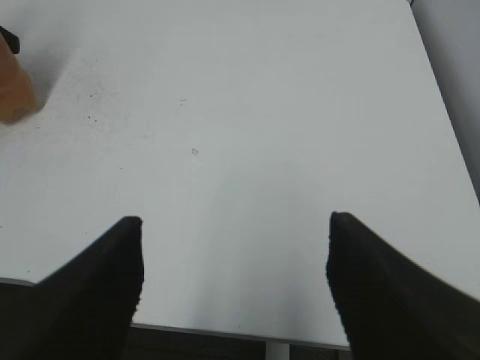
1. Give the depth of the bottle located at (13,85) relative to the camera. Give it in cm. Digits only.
37.5
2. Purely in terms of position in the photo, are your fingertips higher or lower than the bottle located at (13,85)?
lower
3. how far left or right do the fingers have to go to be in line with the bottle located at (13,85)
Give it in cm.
22.1 left
